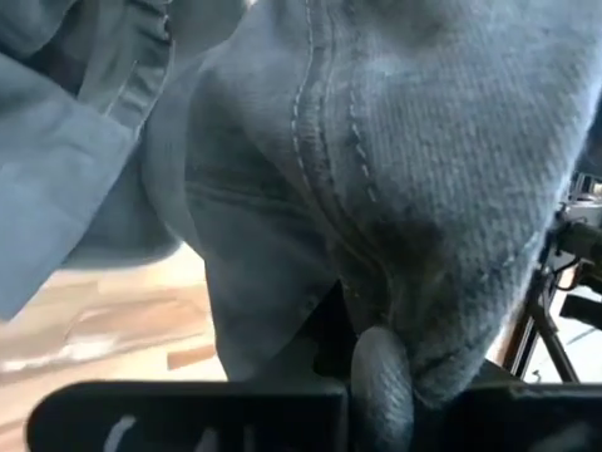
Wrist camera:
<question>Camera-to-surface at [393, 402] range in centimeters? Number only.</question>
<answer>6.0</answer>
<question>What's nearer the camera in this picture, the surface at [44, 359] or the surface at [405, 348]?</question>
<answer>surface at [405, 348]</answer>
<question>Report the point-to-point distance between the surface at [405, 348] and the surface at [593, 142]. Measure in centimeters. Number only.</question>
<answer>49.1</answer>
